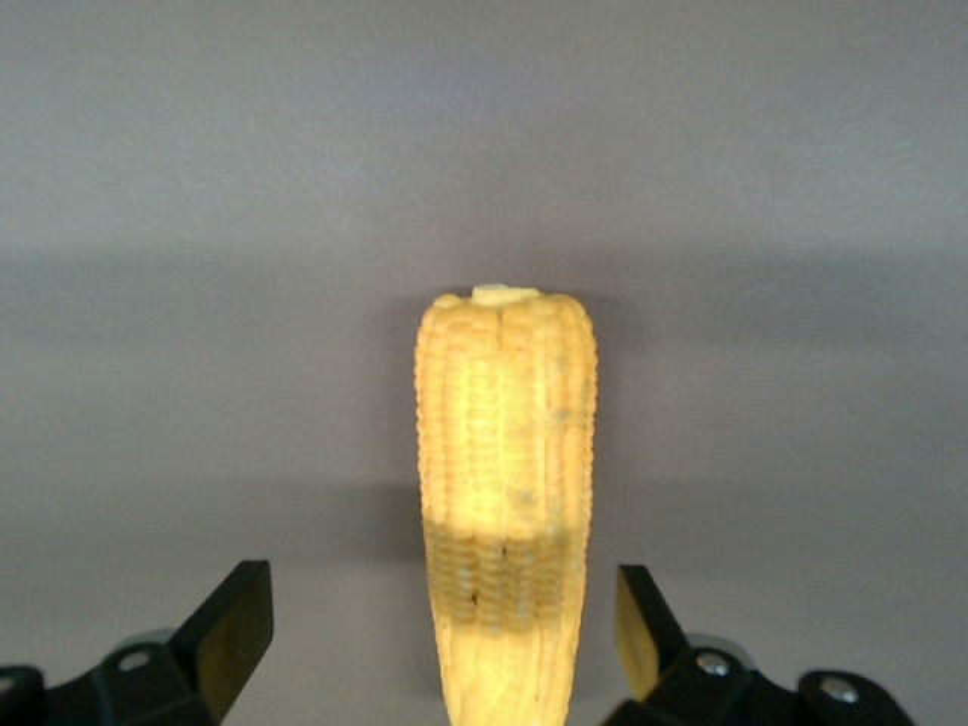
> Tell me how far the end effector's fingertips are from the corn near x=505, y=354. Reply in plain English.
From the end effector fingertips to the corn near x=505, y=354 it is 66 mm.
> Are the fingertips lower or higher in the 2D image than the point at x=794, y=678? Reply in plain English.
In the 2D image, the fingertips appear higher than the point at x=794, y=678.
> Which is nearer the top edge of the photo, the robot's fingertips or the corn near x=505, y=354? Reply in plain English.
The corn near x=505, y=354 is nearer the top of the photo than the robot's fingertips.
